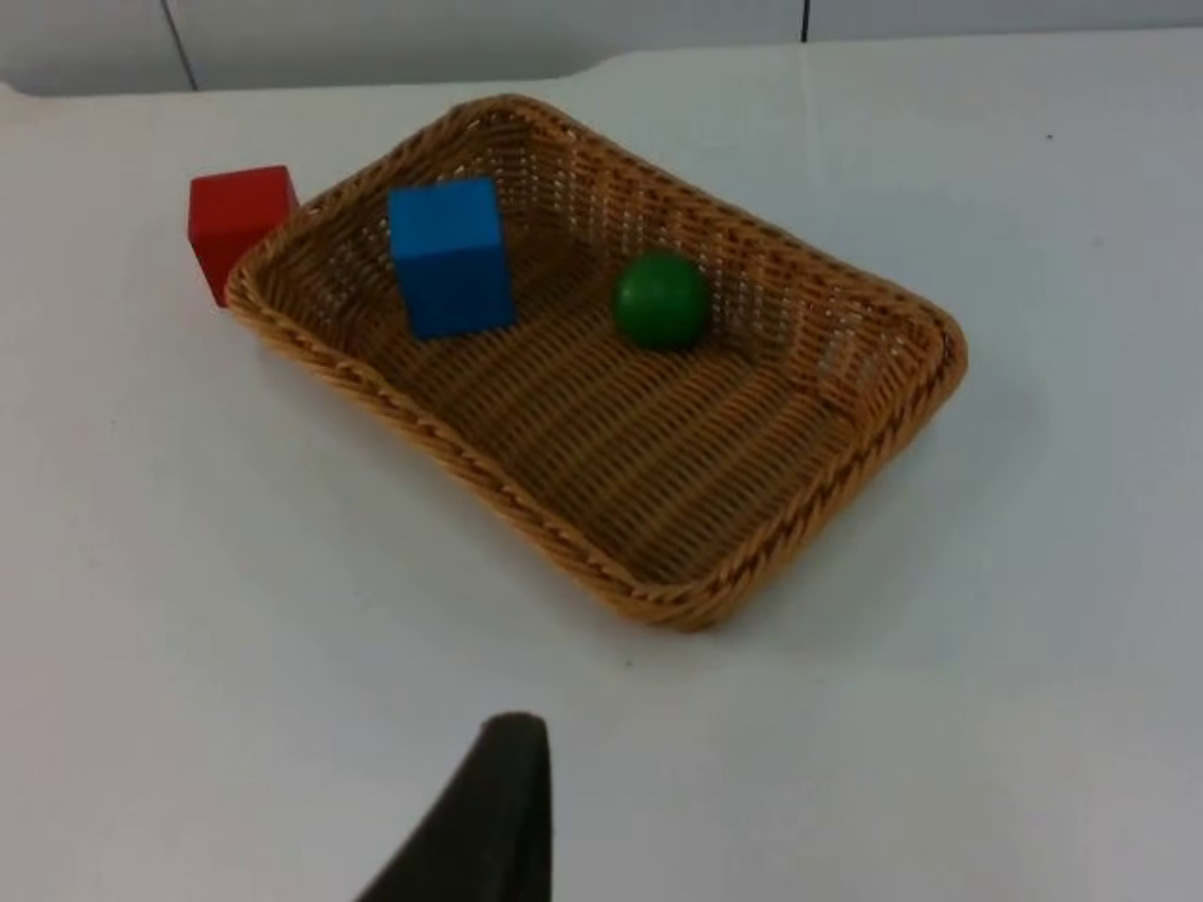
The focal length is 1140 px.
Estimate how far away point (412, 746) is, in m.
0.430
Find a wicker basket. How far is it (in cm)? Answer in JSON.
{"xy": [670, 478], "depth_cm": 48.4}
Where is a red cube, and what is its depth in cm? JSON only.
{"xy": [235, 207], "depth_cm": 56.8}
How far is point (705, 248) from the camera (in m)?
0.524
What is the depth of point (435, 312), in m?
0.531
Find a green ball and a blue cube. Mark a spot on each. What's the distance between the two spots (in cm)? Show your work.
Green ball: at (662, 305), depth ~ 51.0 cm
Blue cube: at (448, 248), depth ~ 50.5 cm
Gap in the image plane ~ 9.8 cm
Depth gap = 51.0 - 50.5 = 0.5 cm
Total distance = sqrt(gap in the image plane**2 + depth gap**2) = sqrt(9.8**2 + 0.5**2) = 9.8 cm
